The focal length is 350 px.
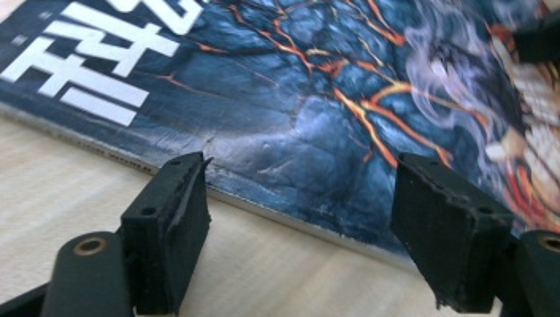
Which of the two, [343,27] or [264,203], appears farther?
[343,27]

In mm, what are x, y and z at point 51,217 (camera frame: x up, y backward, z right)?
(-17, -95, -64)

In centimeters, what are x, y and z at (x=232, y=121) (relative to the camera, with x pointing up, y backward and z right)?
(1.2, -10.7, -1.5)

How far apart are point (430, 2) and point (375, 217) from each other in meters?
0.144

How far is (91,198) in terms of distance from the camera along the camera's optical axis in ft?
0.331

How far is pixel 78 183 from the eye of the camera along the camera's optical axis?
102 mm

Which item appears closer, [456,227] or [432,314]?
[456,227]

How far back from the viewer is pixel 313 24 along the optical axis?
0.148m

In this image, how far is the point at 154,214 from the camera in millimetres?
64

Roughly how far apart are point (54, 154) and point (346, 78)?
0.103 m

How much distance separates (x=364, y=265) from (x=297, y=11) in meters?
0.108

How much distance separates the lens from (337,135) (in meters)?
0.113

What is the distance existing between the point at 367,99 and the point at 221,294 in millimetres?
85

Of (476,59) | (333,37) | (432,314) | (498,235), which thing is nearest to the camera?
(498,235)

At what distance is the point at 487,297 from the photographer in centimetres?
6.6

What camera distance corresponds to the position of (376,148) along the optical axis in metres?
0.115

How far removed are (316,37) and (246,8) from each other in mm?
32

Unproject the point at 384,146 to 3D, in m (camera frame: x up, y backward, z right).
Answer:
(0.004, -0.117, 0.035)

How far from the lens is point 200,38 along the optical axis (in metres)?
0.125

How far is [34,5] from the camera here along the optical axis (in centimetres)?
11.3

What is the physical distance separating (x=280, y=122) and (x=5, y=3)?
0.363 ft

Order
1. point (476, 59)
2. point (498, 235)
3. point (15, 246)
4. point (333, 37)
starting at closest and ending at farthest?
1. point (498, 235)
2. point (15, 246)
3. point (333, 37)
4. point (476, 59)

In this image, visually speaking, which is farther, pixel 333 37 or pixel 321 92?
pixel 333 37
